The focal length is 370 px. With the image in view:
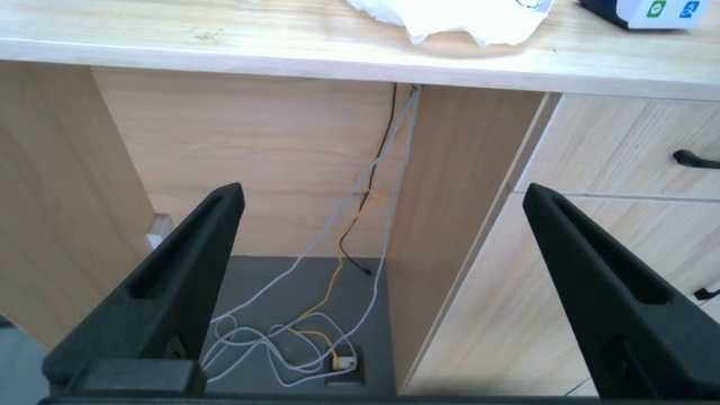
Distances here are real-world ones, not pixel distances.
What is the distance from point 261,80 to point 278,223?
479 millimetres

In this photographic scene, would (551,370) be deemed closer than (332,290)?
Yes

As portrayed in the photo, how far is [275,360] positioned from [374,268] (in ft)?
1.390

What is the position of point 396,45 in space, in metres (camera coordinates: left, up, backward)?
(-0.043, 0.162, -0.359)

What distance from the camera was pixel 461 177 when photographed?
0.576 m

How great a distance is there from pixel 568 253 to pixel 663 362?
39 millimetres

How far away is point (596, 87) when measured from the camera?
0.361 metres

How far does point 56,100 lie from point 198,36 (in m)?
0.567

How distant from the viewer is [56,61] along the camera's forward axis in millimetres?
335

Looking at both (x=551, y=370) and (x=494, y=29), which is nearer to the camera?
(x=494, y=29)

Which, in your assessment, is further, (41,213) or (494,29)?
(41,213)

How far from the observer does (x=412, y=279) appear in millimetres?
889

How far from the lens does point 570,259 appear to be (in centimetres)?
10.5

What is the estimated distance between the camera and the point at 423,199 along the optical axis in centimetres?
79.6

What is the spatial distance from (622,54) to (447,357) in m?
0.623

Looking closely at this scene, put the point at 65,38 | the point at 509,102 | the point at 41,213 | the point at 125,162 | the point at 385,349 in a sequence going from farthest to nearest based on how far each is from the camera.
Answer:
the point at 385,349 > the point at 125,162 > the point at 41,213 > the point at 509,102 > the point at 65,38

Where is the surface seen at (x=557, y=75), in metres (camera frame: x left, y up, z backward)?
(-0.200, 0.130, -0.352)

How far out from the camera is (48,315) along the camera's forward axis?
2.381 feet

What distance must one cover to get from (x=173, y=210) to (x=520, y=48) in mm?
1052

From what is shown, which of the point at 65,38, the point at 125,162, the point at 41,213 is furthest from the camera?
the point at 125,162

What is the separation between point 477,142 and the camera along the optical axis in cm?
52.0

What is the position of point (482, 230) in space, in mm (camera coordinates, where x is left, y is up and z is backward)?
(-180, -28, -509)

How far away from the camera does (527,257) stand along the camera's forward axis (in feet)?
1.731
